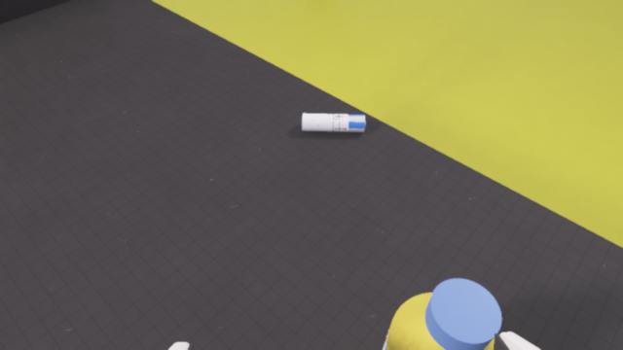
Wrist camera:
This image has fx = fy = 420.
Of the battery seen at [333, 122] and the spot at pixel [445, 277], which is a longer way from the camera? battery seen at [333, 122]
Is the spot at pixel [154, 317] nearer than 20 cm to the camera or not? no
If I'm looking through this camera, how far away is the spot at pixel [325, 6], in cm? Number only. 249.1
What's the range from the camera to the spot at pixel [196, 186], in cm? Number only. 39.5
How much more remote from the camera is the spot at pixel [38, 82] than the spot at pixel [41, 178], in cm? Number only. 11.0
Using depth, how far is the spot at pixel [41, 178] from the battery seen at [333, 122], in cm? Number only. 28.6
